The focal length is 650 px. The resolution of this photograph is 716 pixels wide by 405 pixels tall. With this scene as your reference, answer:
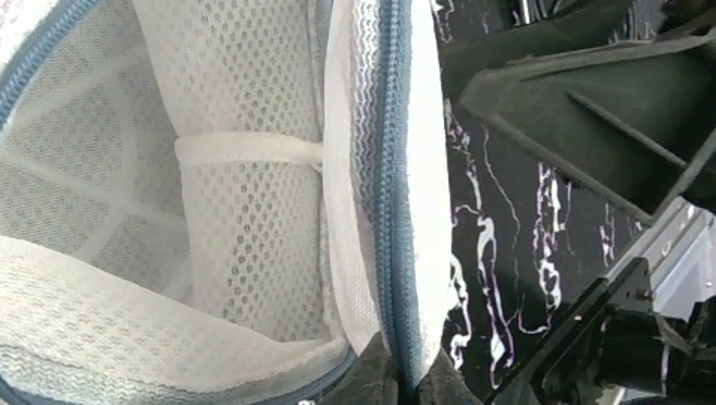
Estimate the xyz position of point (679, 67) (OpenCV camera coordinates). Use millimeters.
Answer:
(109, -46, 215)

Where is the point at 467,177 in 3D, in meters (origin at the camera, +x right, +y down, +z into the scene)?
(0.065, -0.014, 0.378)

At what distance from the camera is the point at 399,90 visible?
0.102 m

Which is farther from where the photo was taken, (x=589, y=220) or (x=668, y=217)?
(x=668, y=217)

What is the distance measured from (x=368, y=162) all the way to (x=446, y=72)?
7.86 inches

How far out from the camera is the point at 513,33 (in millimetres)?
296

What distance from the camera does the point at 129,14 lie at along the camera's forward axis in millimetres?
213

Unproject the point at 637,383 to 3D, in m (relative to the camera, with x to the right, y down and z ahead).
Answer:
(0.214, 0.138, 0.466)

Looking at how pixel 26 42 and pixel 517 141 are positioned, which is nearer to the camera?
pixel 26 42

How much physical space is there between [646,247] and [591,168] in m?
0.405

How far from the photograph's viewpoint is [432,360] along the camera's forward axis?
114mm

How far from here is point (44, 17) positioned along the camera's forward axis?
11.4cm

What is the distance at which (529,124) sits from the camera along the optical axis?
0.219m

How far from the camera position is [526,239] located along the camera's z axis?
42.5cm

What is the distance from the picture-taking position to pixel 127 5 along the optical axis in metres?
0.212

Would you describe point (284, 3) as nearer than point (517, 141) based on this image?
Yes

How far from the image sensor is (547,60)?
216mm

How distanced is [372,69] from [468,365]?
31.2cm

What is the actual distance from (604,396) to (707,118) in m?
0.361

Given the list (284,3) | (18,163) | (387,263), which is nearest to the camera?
(387,263)

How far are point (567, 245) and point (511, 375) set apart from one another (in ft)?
0.360

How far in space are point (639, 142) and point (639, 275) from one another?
14.82 inches

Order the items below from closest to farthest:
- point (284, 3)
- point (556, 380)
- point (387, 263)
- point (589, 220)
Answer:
point (387, 263), point (284, 3), point (556, 380), point (589, 220)
